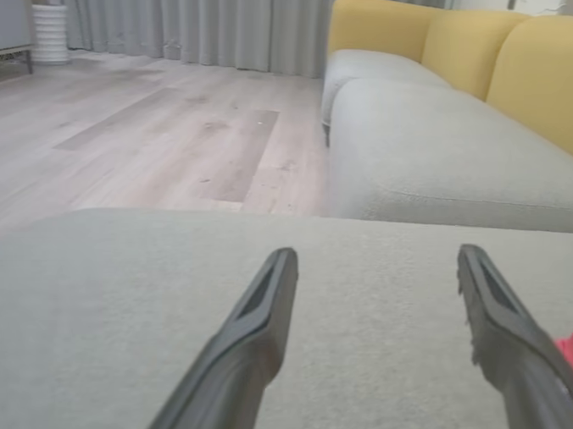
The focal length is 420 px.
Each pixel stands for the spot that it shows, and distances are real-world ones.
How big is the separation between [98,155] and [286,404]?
1587mm

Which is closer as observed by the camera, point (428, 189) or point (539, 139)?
point (428, 189)

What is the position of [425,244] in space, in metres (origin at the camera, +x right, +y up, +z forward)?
(0.144, -0.032, 0.415)

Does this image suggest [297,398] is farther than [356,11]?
No

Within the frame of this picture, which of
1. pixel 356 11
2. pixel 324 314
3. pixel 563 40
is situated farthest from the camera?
pixel 356 11

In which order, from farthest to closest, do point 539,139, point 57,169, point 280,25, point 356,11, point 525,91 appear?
1. point 280,25
2. point 356,11
3. point 57,169
4. point 525,91
5. point 539,139

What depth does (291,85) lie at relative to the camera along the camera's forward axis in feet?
10.66

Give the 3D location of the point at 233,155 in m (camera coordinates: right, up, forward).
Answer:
(-0.204, 0.237, 1.737)

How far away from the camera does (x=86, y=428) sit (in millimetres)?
236

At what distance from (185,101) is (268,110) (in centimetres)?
46.4

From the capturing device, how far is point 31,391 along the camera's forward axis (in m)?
0.26

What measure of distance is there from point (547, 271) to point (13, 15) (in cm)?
302.3

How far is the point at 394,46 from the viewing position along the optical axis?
271.0 centimetres

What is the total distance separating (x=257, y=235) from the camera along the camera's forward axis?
433 mm

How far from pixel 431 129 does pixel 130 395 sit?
0.83 m

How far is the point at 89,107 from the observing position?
7.306 ft

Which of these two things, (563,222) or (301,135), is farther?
(301,135)

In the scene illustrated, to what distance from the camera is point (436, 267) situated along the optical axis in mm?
366

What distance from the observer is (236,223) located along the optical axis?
45.8 centimetres

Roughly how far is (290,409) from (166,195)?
1211 mm

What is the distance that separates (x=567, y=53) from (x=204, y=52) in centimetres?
324.4

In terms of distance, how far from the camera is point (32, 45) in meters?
2.78

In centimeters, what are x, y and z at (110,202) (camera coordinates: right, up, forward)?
(-49.5, 3.3, 130.9)
